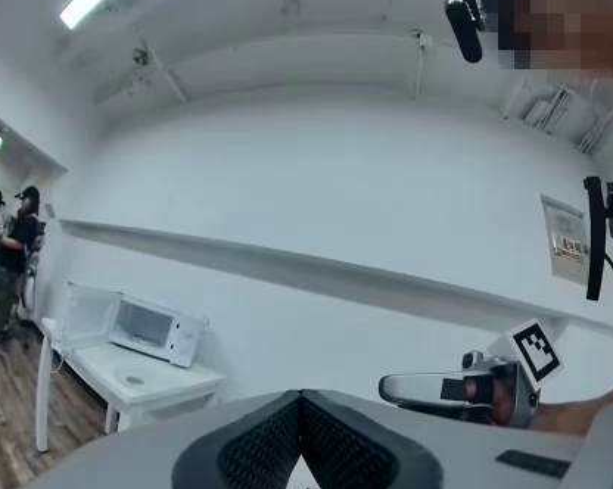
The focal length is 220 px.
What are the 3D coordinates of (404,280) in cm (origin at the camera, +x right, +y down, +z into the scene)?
(52.6, 18.2, 112.4)

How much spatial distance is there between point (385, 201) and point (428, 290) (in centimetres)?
55.3

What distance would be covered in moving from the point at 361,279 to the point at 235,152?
1277 mm

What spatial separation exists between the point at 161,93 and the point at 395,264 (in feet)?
9.767

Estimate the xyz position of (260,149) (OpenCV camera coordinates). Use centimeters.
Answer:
(-32.6, -69.0, 155.7)

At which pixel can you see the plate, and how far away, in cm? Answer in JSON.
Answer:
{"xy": [137, 379], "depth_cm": 56.0}

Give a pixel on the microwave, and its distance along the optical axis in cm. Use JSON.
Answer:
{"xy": [153, 332], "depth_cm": 104.9}

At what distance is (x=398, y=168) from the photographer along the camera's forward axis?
1.317 meters

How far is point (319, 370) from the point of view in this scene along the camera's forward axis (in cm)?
103.6

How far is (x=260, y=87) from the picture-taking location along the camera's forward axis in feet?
6.489

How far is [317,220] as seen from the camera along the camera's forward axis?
123.4 cm

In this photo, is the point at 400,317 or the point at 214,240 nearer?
the point at 400,317

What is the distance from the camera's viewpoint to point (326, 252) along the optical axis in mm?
1147

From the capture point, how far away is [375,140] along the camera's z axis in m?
1.440

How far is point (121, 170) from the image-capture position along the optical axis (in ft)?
6.258

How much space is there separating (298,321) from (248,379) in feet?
1.440

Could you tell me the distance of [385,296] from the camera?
1.145 m

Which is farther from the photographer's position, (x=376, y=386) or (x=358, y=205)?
(x=358, y=205)
